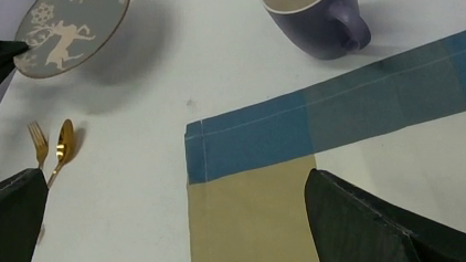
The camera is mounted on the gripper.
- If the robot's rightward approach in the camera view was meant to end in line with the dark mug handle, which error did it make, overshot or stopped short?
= stopped short
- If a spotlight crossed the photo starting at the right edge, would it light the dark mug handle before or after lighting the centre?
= before
